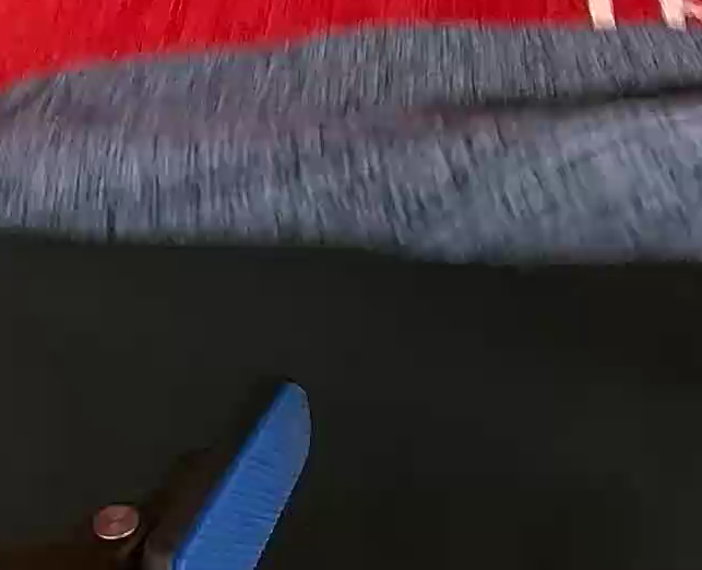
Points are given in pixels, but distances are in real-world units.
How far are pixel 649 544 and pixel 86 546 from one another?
0.430 ft

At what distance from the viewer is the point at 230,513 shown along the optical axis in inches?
3.79

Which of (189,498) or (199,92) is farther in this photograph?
(199,92)

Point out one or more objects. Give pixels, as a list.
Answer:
- pants (474, 396)

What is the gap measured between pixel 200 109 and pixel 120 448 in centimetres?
9.0

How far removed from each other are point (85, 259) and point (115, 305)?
0.016 metres

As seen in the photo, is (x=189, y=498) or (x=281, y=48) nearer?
(x=189, y=498)

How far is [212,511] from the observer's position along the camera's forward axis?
0.297ft

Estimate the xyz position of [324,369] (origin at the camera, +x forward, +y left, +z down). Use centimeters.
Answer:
(16.4, 0.7, 2.0)

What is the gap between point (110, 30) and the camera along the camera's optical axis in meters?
0.211

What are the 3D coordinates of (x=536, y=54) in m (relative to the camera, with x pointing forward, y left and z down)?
(0.175, -0.050, -0.064)

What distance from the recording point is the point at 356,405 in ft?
0.529

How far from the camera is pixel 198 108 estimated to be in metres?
0.175

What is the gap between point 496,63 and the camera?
0.573ft

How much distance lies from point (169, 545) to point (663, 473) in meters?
0.123

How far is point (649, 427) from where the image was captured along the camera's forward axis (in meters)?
0.154

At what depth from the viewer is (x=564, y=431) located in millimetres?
156
